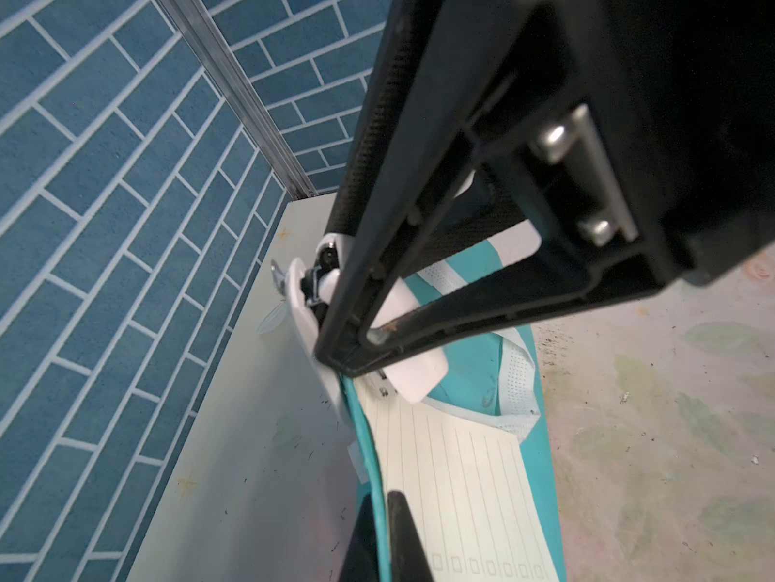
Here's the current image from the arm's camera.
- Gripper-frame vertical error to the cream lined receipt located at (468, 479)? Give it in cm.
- Down by 2.7 cm.
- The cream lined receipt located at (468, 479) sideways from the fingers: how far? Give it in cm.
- Right by 3.4 cm.
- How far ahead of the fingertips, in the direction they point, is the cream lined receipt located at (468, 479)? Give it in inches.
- 1.0 in.
